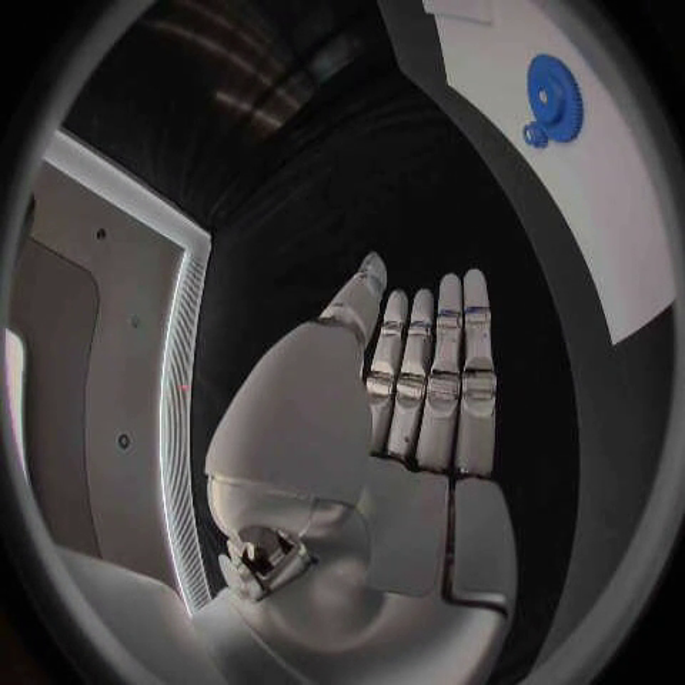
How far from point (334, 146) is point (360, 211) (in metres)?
0.55

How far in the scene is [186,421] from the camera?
1.14 meters

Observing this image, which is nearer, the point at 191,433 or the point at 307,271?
the point at 307,271

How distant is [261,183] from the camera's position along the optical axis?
127.3cm

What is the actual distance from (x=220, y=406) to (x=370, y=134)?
1.51 metres

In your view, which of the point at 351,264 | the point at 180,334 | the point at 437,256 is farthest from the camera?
the point at 180,334

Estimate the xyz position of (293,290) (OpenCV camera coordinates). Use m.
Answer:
(-0.236, -0.195, 0.850)

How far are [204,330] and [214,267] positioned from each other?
18.09 inches

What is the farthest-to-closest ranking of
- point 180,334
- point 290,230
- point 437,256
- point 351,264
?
point 180,334 → point 290,230 → point 351,264 → point 437,256

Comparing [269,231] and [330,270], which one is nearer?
[330,270]

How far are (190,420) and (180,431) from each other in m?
0.11

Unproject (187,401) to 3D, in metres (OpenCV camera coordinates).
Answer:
(-1.214, 0.357, 1.179)

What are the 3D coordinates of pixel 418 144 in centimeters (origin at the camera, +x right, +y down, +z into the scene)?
(33.9, -73.2, 66.7)

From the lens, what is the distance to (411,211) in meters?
0.64

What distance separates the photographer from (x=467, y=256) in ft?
1.70

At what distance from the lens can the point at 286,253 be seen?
0.93 meters

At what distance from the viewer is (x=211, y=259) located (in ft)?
4.84

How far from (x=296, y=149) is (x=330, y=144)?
32.3cm

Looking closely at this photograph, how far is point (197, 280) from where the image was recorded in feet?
4.66

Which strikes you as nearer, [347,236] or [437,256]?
[437,256]

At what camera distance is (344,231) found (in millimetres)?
768

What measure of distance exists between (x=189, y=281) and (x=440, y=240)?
6.156 feet

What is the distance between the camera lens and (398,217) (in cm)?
65.8
